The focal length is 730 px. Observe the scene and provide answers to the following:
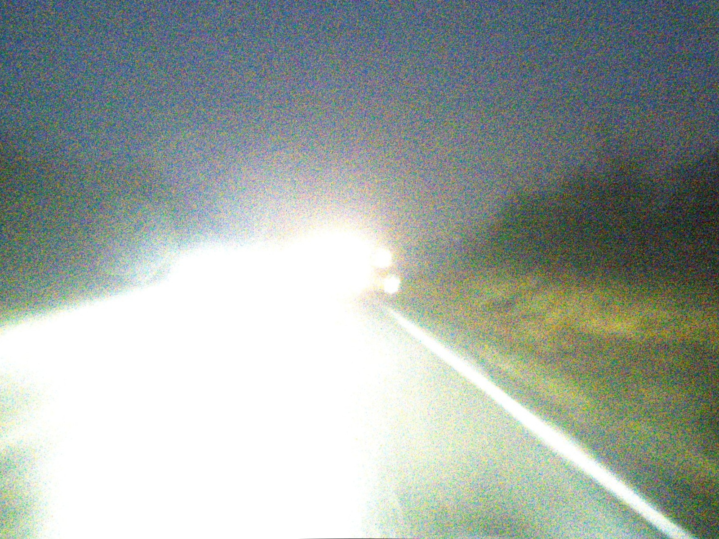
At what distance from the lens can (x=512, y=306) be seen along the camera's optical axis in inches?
967

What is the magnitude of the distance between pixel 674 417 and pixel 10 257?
75.0 feet

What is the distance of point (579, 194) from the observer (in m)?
24.8

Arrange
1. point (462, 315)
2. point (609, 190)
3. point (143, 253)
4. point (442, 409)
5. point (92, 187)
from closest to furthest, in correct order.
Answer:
point (442, 409) < point (609, 190) < point (462, 315) < point (92, 187) < point (143, 253)

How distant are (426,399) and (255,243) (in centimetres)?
5156

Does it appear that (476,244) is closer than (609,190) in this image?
No

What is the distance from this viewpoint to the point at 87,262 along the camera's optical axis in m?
31.1

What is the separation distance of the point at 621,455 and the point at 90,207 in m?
34.0

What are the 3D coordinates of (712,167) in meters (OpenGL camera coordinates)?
(8.59, 2.36, -17.67)

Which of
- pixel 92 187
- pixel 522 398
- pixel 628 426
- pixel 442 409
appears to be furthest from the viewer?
pixel 92 187

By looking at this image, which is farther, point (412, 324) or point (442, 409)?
point (412, 324)

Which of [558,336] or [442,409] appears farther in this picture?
[558,336]

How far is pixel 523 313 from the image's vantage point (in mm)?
22614

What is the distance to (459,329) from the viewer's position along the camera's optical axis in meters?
19.2

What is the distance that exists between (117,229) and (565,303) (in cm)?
2356

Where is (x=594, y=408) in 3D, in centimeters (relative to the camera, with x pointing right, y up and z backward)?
(279, -157, -862)

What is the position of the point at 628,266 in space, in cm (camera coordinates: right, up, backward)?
(725, 9, -1960)

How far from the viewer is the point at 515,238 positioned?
106 feet

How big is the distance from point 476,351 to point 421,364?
3137 millimetres

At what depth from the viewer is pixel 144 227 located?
39586mm

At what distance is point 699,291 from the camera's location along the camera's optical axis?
15033 millimetres

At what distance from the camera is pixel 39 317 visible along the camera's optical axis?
63.7 ft

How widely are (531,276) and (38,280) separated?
18110 millimetres
